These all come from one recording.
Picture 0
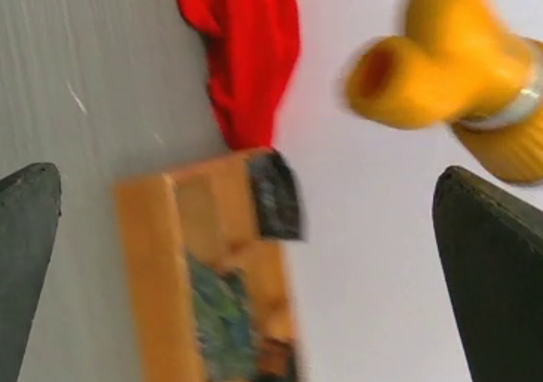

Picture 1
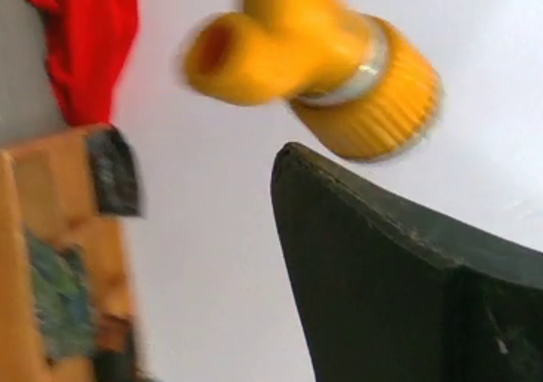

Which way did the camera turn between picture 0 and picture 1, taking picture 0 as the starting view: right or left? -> right
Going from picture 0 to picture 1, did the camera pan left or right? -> right
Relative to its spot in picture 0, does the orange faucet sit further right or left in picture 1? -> left
